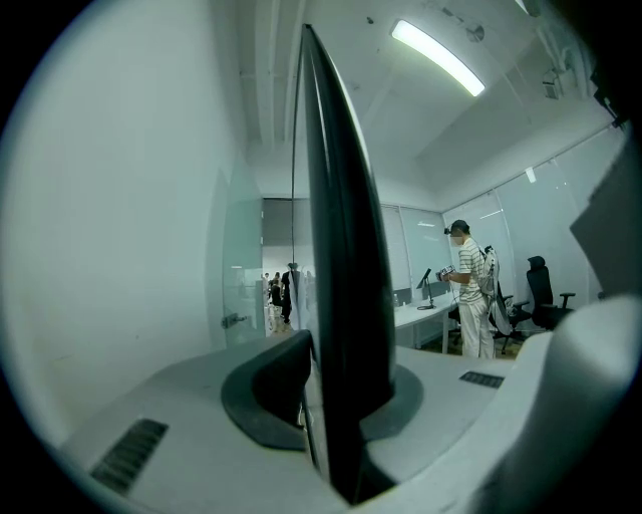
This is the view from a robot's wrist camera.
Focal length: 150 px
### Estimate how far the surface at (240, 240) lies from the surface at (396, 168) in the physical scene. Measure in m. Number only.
2.849

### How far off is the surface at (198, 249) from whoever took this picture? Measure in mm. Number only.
810

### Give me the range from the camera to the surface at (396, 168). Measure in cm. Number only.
241.5

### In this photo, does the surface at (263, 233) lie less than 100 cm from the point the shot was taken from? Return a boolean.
False

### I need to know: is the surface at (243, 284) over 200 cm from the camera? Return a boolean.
False

